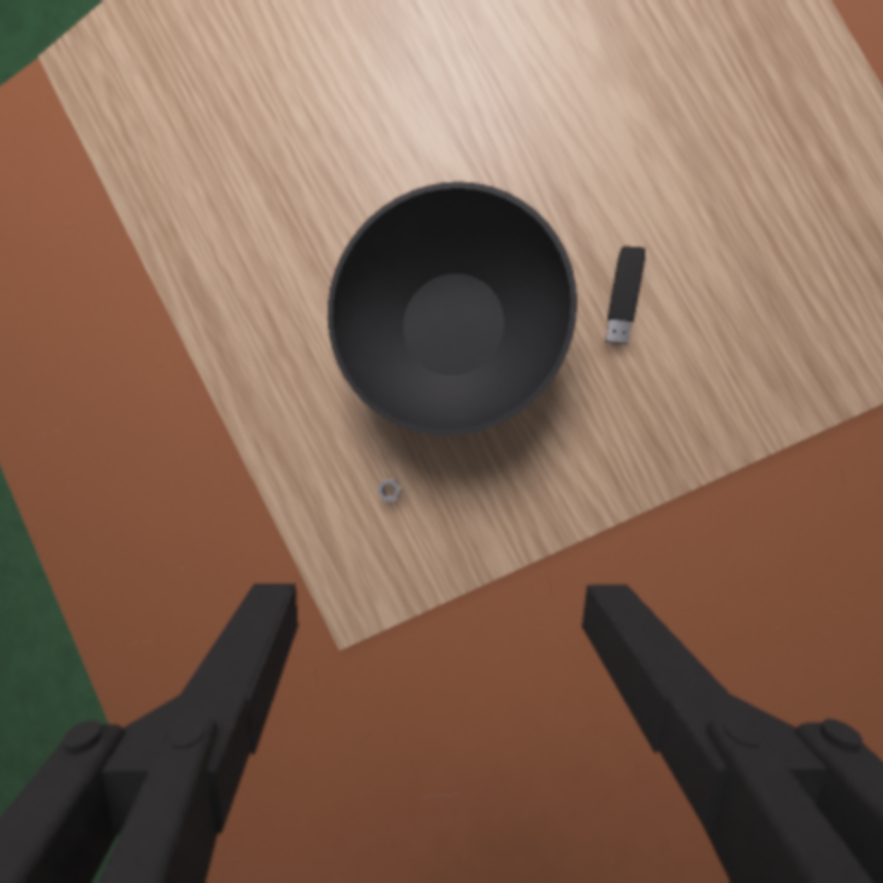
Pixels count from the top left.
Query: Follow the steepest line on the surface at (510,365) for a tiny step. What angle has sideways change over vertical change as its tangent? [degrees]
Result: 52°.
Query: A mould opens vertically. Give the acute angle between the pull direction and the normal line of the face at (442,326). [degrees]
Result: 0°.
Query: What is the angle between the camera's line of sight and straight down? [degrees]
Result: 7°.
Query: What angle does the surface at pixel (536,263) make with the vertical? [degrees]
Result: 39°.
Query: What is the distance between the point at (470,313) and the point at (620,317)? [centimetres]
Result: 8 cm.
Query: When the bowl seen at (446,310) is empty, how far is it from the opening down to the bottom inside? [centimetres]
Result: 4 cm.
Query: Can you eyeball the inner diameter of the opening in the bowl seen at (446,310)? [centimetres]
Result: 12 cm.
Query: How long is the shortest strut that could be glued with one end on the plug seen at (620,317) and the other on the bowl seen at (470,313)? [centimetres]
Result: 4 cm.
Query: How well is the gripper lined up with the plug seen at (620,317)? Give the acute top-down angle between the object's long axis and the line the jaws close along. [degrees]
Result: 82°.
